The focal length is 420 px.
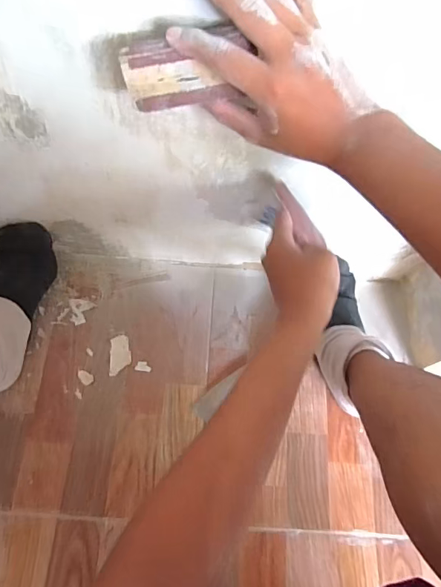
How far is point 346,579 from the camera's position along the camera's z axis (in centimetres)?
51.9

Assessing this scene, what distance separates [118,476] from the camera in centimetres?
54.6

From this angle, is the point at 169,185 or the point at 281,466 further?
the point at 281,466

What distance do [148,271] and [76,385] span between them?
0.654 ft

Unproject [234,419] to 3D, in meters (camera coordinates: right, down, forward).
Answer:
(0.010, 0.095, 0.312)

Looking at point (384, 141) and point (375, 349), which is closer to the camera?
point (384, 141)

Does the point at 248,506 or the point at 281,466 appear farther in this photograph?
the point at 281,466

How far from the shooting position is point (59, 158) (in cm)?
44.9

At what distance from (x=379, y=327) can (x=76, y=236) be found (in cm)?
48.1

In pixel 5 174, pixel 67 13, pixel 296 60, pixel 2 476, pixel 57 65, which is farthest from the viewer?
pixel 2 476

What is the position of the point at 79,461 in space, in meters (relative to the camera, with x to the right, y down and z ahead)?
(-0.186, 0.222, 0.548)

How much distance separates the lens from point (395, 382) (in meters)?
0.398

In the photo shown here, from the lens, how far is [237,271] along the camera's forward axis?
2.167 ft

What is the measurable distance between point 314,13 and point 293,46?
0.036m

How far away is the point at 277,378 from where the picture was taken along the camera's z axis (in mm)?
338

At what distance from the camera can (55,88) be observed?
365mm

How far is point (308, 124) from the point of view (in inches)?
11.44

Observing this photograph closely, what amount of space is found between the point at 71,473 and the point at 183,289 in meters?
0.297

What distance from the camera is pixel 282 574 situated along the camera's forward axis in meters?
0.512

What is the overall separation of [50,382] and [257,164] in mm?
408

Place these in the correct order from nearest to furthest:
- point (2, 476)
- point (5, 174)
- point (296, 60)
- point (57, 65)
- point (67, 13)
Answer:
1. point (296, 60)
2. point (67, 13)
3. point (57, 65)
4. point (5, 174)
5. point (2, 476)

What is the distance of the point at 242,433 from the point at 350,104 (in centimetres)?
24.9

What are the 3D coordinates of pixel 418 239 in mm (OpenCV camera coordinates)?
(131, -36, 276)
